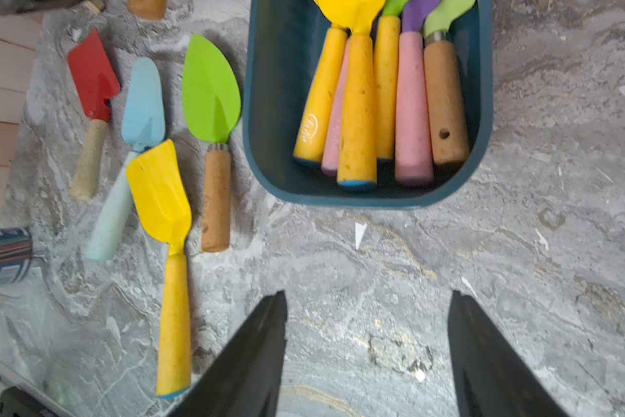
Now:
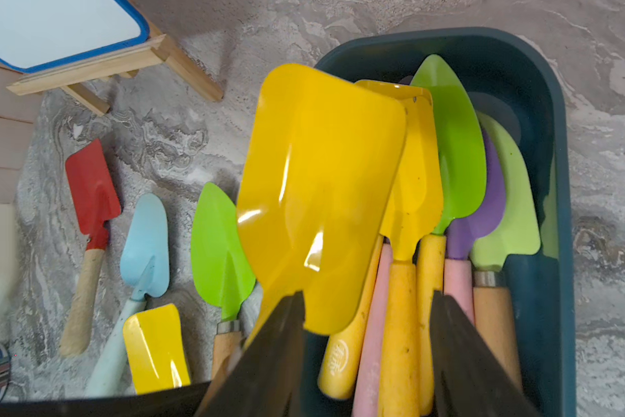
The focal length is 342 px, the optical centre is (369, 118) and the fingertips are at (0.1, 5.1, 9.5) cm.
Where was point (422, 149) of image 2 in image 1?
out of view
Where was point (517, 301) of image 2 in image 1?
[462, 58]
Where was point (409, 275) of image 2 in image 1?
[366, 43]
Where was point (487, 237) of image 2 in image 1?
[435, 11]
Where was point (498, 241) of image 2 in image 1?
[443, 11]
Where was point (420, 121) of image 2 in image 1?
out of view
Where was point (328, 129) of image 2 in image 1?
out of view
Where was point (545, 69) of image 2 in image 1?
out of view
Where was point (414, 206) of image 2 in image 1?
out of view
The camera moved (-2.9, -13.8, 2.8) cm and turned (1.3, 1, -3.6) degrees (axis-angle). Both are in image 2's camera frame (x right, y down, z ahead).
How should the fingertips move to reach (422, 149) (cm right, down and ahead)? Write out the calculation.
Same point in image 1: out of view, so can't triangulate
Estimated depth ≈ 21.3 cm
Right of the camera = (x - centre x) * depth / focal length = (422 - 369) * 21.3 / 342 = 3.3 cm
Down from the camera = (y - centre y) * depth / focal length = (149 - 118) * 21.3 / 342 = 1.9 cm
From the fingertips = (right, down, depth) - fingertips = (3.3, 1.9, 21.3) - (0.1, 5.1, 9.5) = (3.2, -3.2, 11.8) cm
Between the fingers? no
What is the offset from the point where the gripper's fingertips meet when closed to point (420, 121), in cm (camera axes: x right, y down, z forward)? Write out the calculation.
Same point in image 1: out of view, so can't triangulate
Estimated depth ≈ 21.1 cm
Right of the camera = (x - centre x) * depth / focal length = (420 - 369) * 21.1 / 342 = 3.1 cm
Down from the camera = (y - centre y) * depth / focal length = (121 - 118) * 21.1 / 342 = 0.2 cm
From the fingertips = (right, down, depth) - fingertips = (3.1, 0.2, 21.1) - (0.1, 5.1, 9.5) = (3.0, -4.9, 11.6) cm
Between the fingers? no
